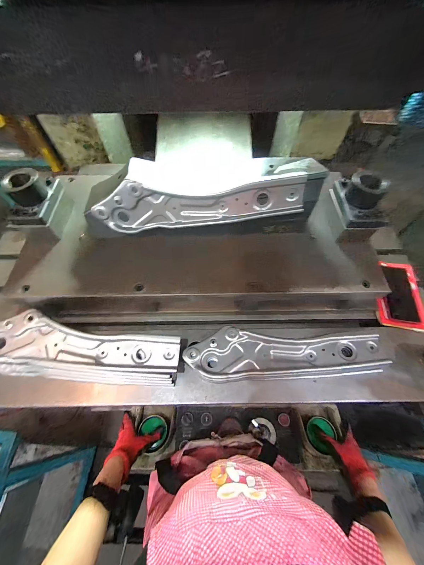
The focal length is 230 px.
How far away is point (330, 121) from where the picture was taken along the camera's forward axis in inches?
29.76

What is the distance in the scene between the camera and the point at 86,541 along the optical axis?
1.116 feet

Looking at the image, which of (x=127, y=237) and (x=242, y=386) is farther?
(x=127, y=237)

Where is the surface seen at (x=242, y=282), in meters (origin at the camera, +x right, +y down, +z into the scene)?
(0.093, 0.001, 0.692)

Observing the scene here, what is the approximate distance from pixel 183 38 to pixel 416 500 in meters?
1.85

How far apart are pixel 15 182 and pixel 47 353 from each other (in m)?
0.37

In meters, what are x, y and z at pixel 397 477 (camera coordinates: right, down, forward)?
(0.861, 0.907, 1.055)

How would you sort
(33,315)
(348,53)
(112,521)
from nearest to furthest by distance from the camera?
(112,521) → (33,315) → (348,53)

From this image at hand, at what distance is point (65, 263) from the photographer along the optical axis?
53.7cm

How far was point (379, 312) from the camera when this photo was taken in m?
0.60

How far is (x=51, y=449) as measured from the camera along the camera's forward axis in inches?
47.87

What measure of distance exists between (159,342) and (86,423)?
120.2 cm

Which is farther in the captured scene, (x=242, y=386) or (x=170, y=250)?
(x=170, y=250)

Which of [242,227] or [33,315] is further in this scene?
[242,227]

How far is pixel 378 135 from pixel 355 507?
1.06 metres

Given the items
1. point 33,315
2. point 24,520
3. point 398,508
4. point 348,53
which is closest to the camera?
point 33,315

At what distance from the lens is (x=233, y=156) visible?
1.07 metres

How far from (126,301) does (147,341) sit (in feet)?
0.36

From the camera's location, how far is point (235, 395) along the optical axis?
0.51 m

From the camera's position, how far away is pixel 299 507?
9.49 inches

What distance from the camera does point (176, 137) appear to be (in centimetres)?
111.1

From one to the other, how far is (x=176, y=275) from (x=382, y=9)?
0.78 metres

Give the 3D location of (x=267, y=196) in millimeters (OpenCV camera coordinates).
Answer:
(114, -178, 468)
